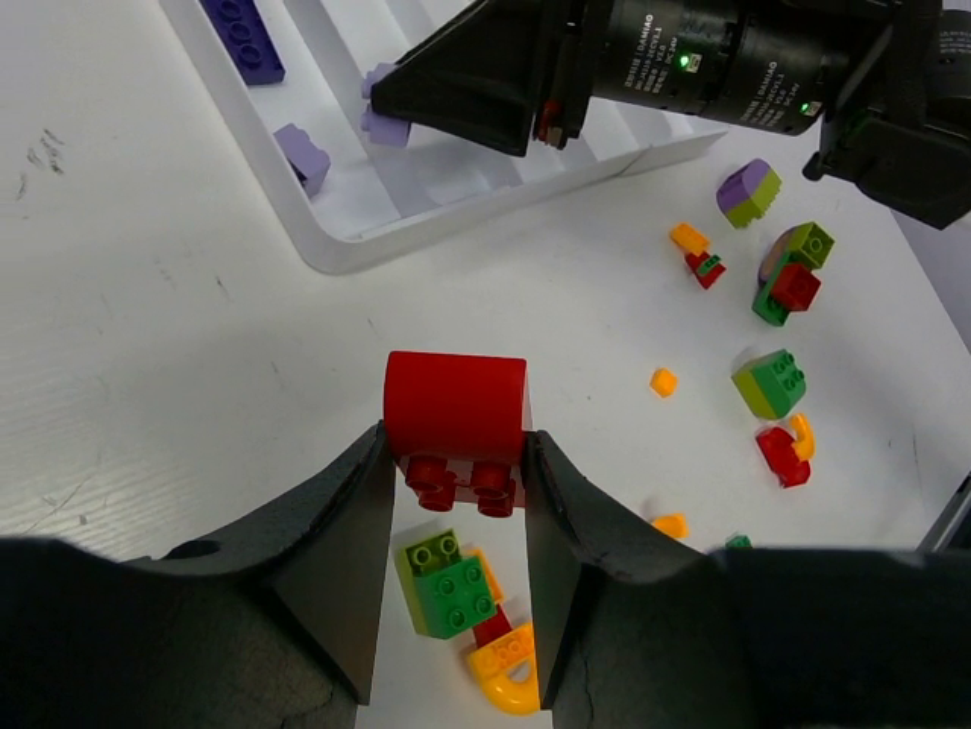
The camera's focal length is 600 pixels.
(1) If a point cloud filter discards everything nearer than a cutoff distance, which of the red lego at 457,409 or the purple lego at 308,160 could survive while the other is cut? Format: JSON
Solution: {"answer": "the purple lego"}
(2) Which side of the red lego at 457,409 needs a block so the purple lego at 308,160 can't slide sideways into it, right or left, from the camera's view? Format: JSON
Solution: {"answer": "left"}
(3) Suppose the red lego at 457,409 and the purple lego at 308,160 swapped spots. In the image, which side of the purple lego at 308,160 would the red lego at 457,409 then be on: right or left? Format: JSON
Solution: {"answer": "left"}
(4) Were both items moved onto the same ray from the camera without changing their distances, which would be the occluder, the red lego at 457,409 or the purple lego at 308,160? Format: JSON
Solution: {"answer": "the red lego"}
